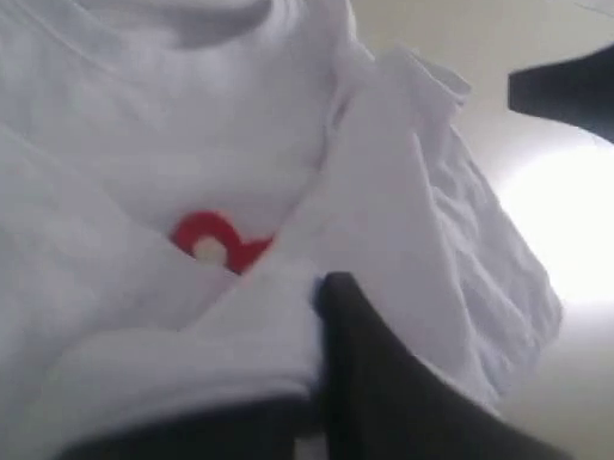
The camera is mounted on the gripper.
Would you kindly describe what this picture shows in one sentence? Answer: A blurry close-up shows crumpled white fabric with a partly visible red design on a pale surface, with dark gripper parts at the bottom and right edges and a bright glare on the right.
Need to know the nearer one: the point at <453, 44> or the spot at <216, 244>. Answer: The spot at <216, 244>
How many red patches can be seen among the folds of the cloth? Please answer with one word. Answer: One
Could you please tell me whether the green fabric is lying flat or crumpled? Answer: The fabric is actually white rather than green, and it is crumpled.
